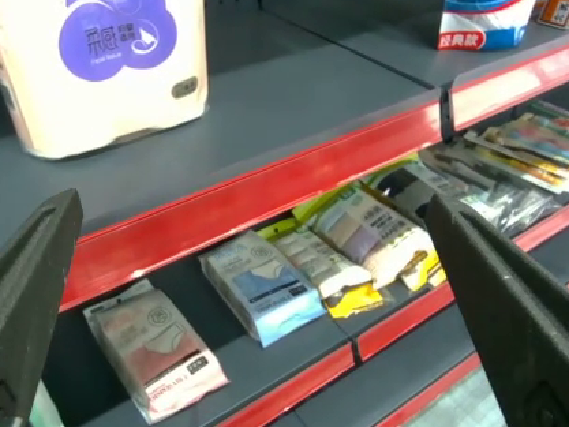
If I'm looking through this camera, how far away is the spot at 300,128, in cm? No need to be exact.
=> It's about 37 cm away.
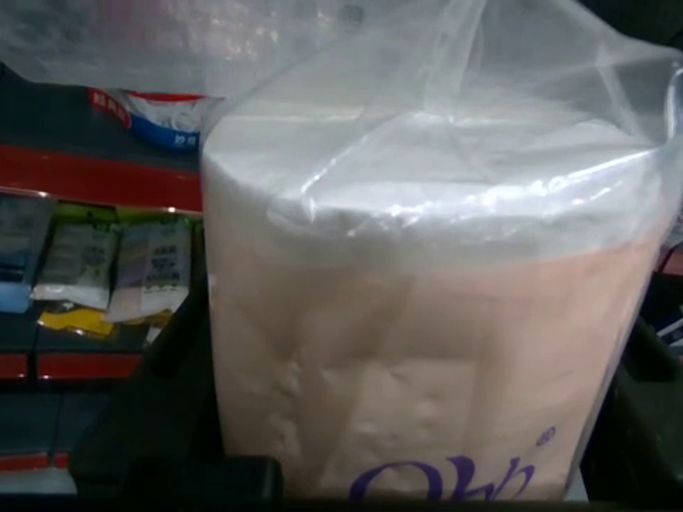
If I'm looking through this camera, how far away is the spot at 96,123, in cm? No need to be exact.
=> It's about 42 cm away.
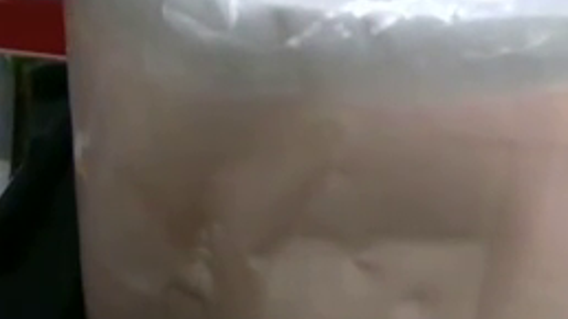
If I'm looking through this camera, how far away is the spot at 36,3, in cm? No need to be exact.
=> It's about 43 cm away.
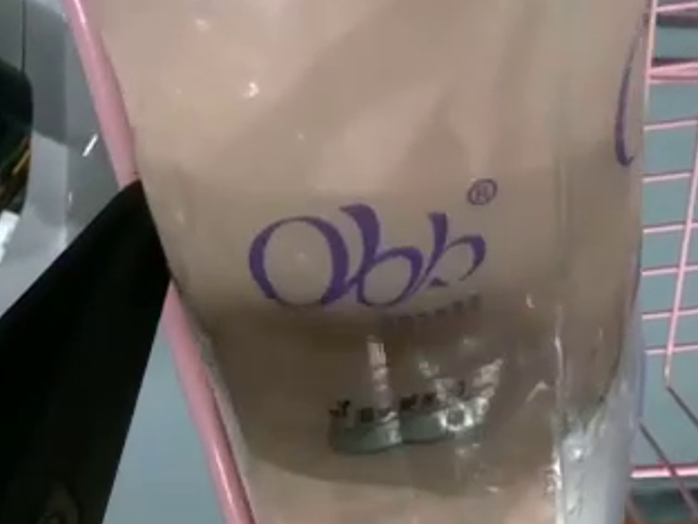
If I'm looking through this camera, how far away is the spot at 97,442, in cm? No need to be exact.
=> It's about 10 cm away.
